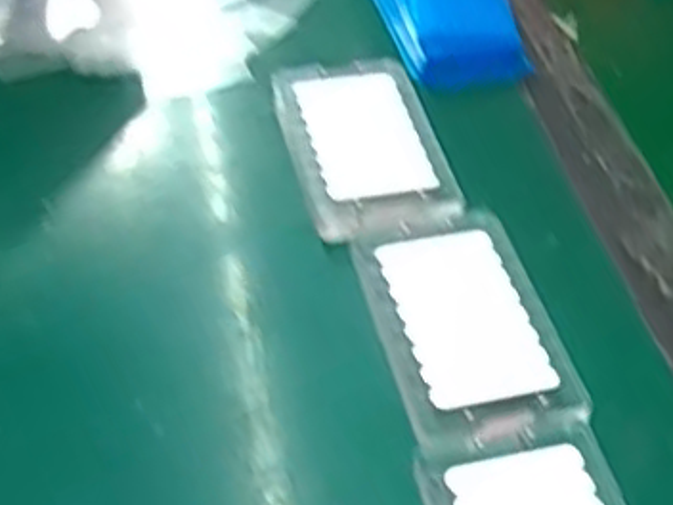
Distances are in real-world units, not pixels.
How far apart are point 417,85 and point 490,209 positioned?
11.3cm

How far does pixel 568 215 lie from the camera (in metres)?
0.510

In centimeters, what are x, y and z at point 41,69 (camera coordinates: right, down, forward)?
(-15.4, -9.5, 61.1)

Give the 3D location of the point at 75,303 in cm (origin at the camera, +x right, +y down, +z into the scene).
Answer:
(-10.9, 2.2, 47.6)

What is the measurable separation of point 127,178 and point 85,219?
3.2 centimetres

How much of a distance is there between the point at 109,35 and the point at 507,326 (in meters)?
0.272

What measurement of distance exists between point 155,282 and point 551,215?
183mm

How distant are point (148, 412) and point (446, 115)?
0.768 feet

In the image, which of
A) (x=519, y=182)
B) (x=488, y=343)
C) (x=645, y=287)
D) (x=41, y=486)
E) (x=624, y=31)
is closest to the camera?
(x=41, y=486)

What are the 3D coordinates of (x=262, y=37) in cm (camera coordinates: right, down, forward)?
(-4.0, -12.0, 63.8)

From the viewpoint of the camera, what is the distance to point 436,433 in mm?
404

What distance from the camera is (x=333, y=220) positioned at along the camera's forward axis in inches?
19.96

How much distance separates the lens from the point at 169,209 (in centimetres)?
51.4

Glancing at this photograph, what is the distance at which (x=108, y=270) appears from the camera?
490 mm

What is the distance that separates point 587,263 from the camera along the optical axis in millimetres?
483

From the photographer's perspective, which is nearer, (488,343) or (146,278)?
(146,278)

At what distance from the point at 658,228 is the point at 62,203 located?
0.280 m

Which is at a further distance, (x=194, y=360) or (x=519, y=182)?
(x=519, y=182)

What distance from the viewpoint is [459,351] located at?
563 millimetres

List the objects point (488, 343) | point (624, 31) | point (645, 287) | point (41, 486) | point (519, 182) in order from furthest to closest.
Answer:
point (624, 31) → point (488, 343) → point (519, 182) → point (645, 287) → point (41, 486)

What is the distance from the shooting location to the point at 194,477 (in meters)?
0.399

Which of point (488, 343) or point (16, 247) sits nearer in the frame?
point (16, 247)

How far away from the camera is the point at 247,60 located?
2.027 ft
